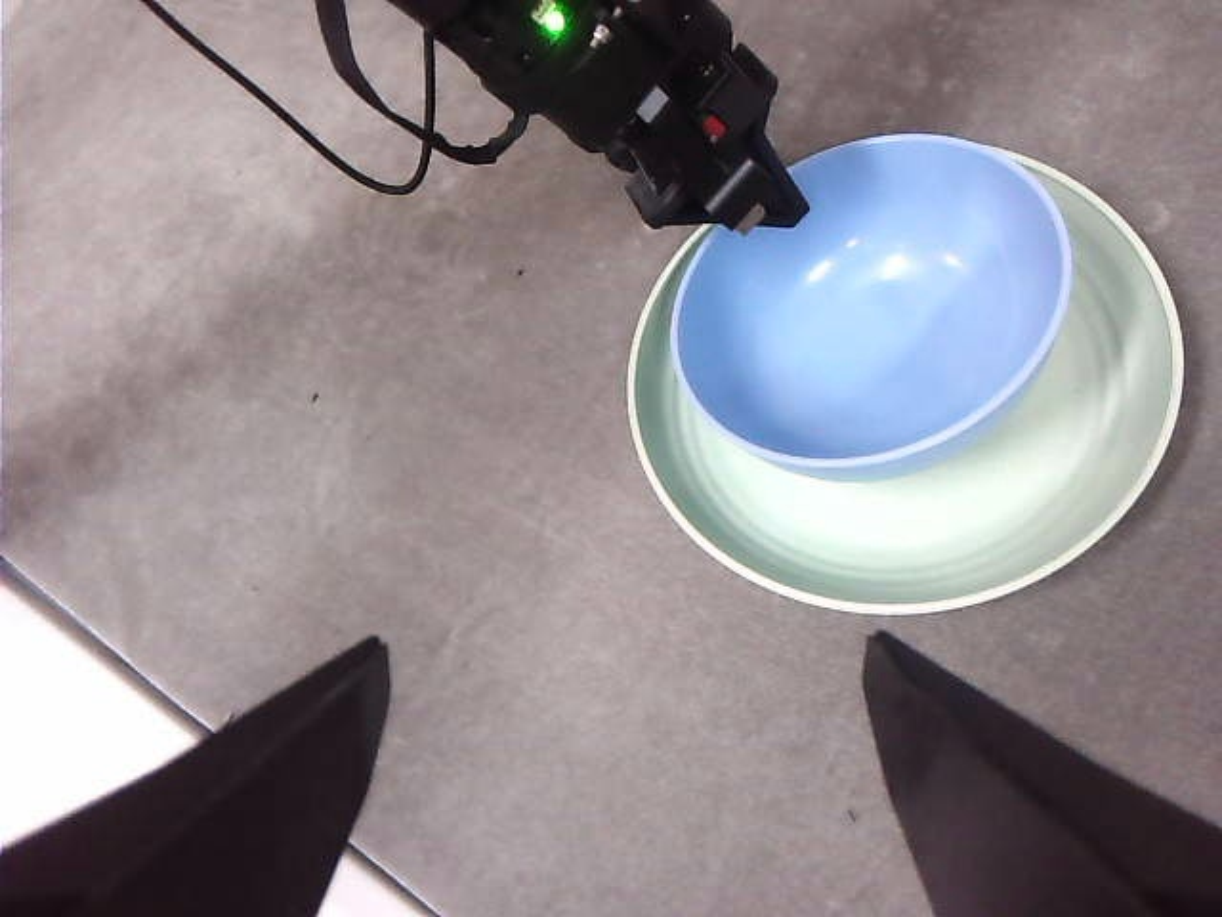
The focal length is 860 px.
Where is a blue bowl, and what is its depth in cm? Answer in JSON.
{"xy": [871, 297], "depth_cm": 35.7}
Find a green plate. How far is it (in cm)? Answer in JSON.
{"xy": [919, 547], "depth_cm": 31.8}
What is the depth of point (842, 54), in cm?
42.1
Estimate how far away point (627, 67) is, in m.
0.277
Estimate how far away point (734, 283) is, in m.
0.349
